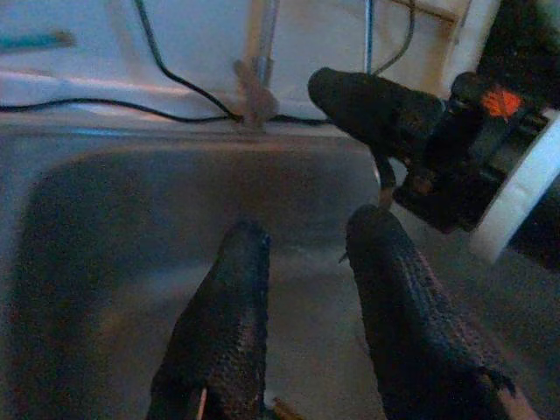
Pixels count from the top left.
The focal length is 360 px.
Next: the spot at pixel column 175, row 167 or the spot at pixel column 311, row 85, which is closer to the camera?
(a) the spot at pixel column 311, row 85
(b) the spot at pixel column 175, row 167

a

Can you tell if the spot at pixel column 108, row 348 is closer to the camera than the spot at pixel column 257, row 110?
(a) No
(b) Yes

b

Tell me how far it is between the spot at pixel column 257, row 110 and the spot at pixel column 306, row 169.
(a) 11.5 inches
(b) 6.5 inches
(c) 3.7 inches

c

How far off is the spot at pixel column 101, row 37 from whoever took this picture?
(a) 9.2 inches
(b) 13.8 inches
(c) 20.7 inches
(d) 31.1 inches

b

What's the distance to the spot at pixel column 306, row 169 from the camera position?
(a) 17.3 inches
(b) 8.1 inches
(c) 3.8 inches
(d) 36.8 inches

a

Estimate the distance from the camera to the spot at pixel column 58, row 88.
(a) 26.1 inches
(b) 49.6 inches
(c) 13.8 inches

c

